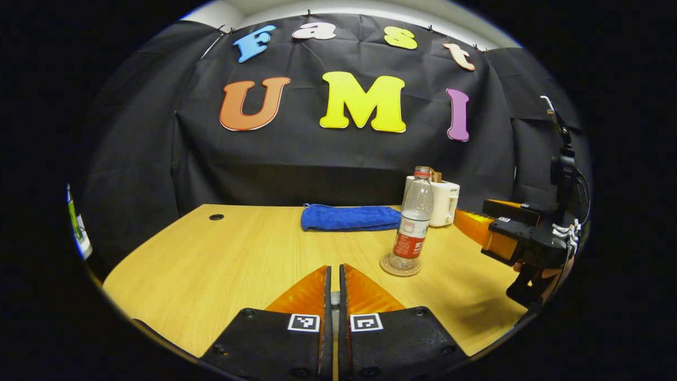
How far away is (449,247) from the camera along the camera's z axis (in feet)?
1.283

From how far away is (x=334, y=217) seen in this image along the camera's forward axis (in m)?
0.523

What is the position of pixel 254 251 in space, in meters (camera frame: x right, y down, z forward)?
(-0.187, 0.153, 0.340)

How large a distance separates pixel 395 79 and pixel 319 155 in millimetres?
517

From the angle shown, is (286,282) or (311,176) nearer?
(286,282)

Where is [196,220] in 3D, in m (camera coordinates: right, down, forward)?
(-0.457, 0.106, 0.426)

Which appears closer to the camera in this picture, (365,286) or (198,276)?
(365,286)

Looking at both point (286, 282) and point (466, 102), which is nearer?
point (286, 282)

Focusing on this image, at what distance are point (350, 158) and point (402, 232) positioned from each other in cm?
42.1

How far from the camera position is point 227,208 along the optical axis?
576 millimetres

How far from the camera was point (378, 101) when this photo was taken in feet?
2.028

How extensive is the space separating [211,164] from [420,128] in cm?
88.3

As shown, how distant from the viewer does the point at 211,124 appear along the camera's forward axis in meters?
0.552

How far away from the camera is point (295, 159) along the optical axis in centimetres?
62.5

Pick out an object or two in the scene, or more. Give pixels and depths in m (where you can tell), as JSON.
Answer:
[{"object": "teapot lid", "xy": [335, 298], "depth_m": 0.088}, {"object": "white toaster", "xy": [443, 200], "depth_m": 0.500}, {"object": "round coaster", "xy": [391, 269], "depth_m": 0.310}, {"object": "clear water bottle", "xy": [413, 222]}, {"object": "folded blue towel", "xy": [350, 217], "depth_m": 0.530}, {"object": "wooden table", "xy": [233, 257], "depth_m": 0.299}]

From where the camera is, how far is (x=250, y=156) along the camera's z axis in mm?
601

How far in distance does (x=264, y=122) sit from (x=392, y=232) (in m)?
0.635

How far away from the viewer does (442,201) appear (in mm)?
501
